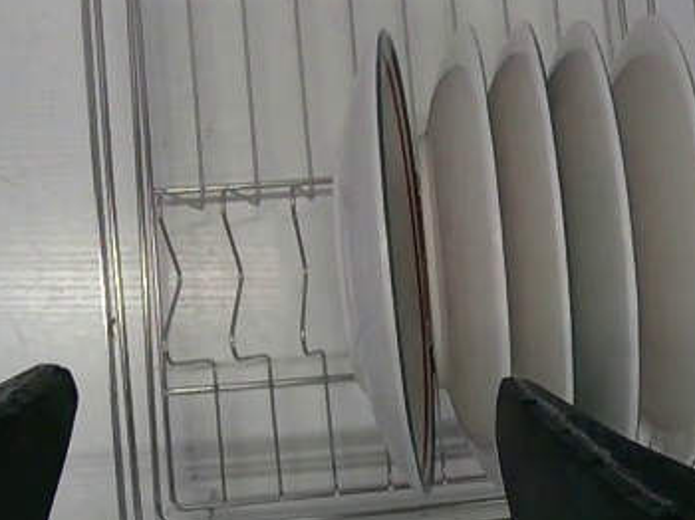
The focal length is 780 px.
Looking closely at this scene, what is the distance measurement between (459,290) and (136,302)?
230mm

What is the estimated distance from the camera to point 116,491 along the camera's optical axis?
1.383ft

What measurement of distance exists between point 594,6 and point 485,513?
31.1 centimetres

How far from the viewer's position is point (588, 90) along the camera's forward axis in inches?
10.91

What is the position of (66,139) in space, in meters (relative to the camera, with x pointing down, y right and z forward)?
(-0.068, -0.159, 0.436)

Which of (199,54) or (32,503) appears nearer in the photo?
(32,503)

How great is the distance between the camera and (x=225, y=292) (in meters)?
0.44

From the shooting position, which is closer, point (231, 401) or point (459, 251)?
point (459, 251)

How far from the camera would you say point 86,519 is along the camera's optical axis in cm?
41.8

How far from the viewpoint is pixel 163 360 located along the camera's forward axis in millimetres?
430

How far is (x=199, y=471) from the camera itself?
42.7 centimetres

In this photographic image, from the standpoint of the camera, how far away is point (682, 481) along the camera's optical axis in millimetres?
91

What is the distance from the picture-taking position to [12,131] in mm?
433

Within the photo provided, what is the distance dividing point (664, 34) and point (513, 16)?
17.9cm

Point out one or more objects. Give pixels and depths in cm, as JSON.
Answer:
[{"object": "rack", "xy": [233, 56], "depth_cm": 45.4}]

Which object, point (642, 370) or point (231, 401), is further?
point (231, 401)

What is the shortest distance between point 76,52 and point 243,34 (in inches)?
3.76

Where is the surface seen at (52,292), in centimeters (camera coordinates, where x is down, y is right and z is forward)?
(1.8, -16.5, 42.7)
